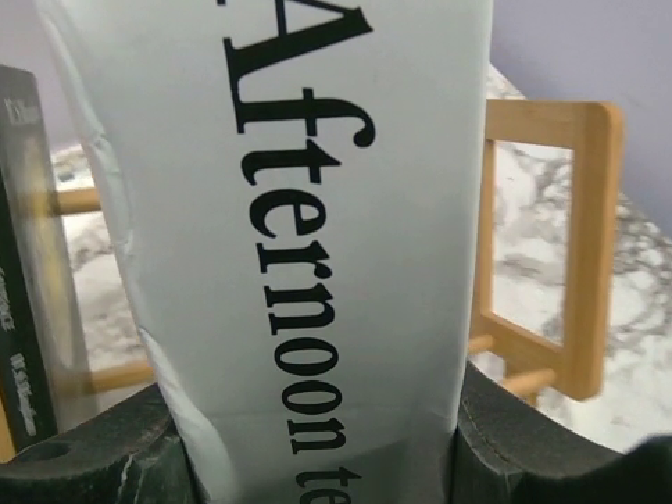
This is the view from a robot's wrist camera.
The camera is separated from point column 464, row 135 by 6.9 centimeters.
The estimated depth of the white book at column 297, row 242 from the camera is 7.4 centimeters.
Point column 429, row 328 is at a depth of 8.2 centimeters.
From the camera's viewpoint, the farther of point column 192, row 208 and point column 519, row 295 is point column 519, row 295.
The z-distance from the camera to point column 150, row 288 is 7.7 centimeters.
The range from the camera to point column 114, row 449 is 7.6 centimeters.
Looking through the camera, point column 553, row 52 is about 73.4 centimeters away.
